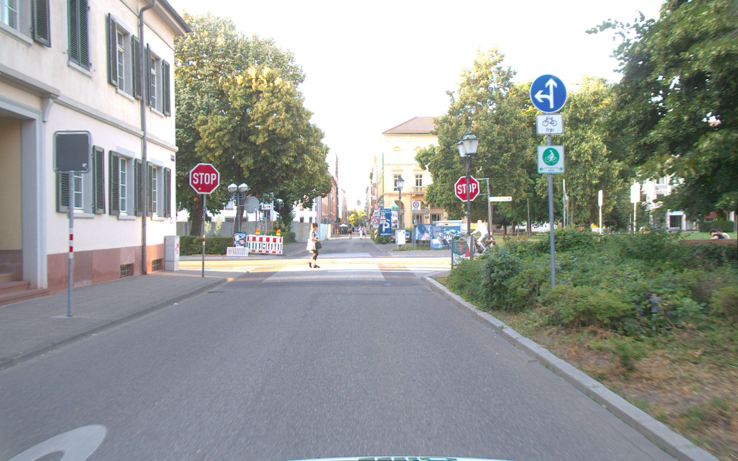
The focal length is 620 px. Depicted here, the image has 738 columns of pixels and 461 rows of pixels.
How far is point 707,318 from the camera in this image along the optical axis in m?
7.17

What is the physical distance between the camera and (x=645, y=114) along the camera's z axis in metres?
11.8

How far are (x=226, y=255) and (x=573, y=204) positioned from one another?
2191 cm

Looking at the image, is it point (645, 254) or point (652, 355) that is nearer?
point (652, 355)

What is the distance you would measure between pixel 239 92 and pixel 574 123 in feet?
69.3

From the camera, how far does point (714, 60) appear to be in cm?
885

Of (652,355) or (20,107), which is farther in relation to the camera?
(20,107)

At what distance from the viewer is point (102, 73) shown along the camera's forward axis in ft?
52.7

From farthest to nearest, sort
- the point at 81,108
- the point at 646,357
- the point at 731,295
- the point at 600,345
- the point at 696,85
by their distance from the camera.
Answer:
the point at 81,108
the point at 696,85
the point at 731,295
the point at 600,345
the point at 646,357

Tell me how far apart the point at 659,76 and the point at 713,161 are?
1758 mm

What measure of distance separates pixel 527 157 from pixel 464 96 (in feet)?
22.5

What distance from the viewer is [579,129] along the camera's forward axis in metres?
39.6

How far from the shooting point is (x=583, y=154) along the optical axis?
37.0 metres

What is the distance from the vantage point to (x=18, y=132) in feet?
41.9

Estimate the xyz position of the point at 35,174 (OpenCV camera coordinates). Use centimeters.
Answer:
(-694, -102, 1270)

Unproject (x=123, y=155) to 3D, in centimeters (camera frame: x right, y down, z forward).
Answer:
(-706, -192, 1744)

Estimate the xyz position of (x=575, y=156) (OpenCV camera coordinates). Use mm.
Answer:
(12086, -4014, 37462)

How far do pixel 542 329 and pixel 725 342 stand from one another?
7.66 ft

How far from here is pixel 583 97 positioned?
3885 cm

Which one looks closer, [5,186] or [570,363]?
[570,363]

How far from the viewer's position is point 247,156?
36786mm

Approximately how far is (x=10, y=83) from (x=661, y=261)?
40.0 ft

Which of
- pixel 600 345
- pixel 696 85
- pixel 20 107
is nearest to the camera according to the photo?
pixel 600 345
